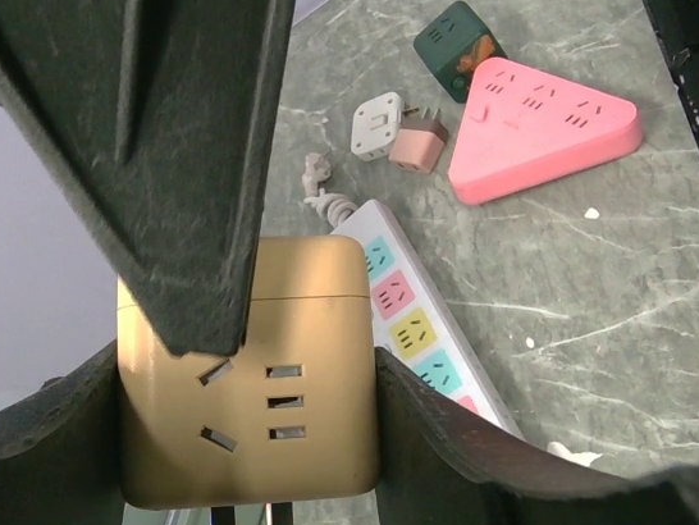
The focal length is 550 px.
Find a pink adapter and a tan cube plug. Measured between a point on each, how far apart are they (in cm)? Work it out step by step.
Pink adapter: pixel (544, 127), depth ~ 41.8 cm
Tan cube plug: pixel (247, 427), depth ~ 11.6 cm
Offset in the image plane ~ 25.8 cm
Depth offset = 41.8 - 11.6 = 30.2 cm
Total distance = sqrt(offset in the image plane**2 + depth offset**2) = sqrt(25.8**2 + 30.2**2) = 39.7 cm
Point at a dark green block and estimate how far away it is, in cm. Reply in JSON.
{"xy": [453, 44], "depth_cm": 47.9}
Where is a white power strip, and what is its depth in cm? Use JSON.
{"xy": [416, 331], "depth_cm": 44.5}
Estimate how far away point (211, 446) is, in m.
0.116
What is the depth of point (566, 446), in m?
0.372
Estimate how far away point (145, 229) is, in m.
0.089
